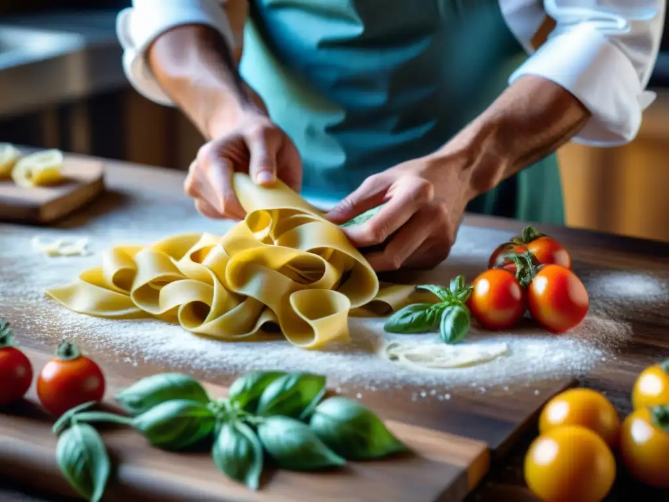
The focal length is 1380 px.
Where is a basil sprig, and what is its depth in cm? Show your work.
Position in the image: (436, 312)
Opposite edges: (384, 329), (468, 299)
Size in pixels = sqrt((468 - 384)^2 + (329 - 299)^2) = 89 px
True size ≈ 7.0 cm
Distance from the camera = focal length * true size / size in pixels = 1380 * 7.0 / 89 = 108.5 cm
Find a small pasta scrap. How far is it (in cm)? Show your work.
Position in the image: (61, 247)
Opposite edges: (32, 246), (87, 248)
Size in pixels = sqrt((87 - 32)^2 + (248 - 246)^2) = 55 px
True size ≈ 5.0 cm
Distance from the camera = focal length * true size / size in pixels = 1380 * 5.0 / 55 = 125.5 cm
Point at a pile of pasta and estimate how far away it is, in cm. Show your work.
Position in the image: (244, 278)
Opposite edges: (46, 294), (431, 294)
Size in pixels = 431 - 46 = 385 px
True size ≈ 31.3 cm
Distance from the camera = focal length * true size / size in pixels = 1380 * 31.3 / 385 = 112.2 cm
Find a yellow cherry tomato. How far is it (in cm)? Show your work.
Position in the image: (582, 414)
Opposite edges: (544, 406), (619, 421)
Size in pixels = sqrt((619 - 544)^2 + (421 - 406)^2) = 76 px
True size ≈ 5.0 cm
Distance from the camera = focal length * true size / size in pixels = 1380 * 5.0 / 76 = 90.8 cm
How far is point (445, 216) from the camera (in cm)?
117.7
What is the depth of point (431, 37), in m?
1.366
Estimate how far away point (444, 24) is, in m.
1.360
